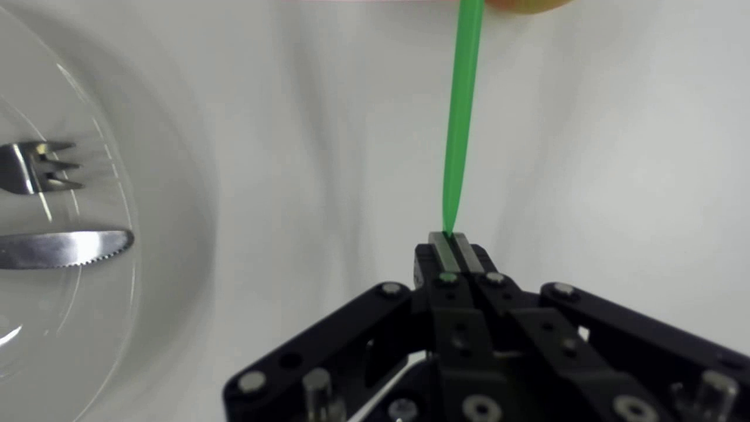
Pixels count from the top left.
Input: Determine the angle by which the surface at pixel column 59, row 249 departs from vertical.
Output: ~86°
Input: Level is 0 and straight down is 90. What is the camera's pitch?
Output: ~81°
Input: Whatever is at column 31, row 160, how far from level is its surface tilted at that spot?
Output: ~6°
